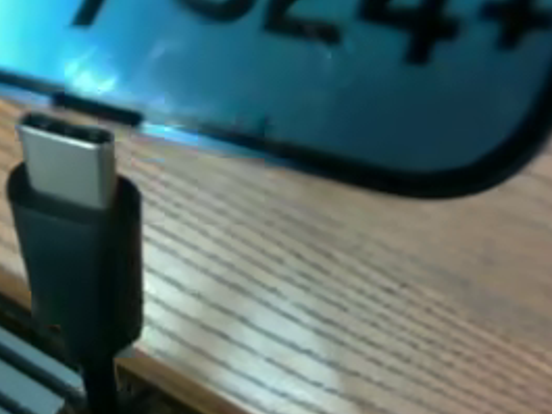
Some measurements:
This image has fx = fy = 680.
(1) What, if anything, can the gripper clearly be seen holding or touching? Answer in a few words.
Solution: Nothing clearly; no gripper fingers are plainly visible
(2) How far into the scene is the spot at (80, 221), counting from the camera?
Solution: 76 millimetres.
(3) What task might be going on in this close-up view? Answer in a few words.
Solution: Possibly plugging in a USB-C connector
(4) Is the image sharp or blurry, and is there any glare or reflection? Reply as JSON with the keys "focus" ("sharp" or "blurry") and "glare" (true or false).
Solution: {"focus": "blurry", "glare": true}
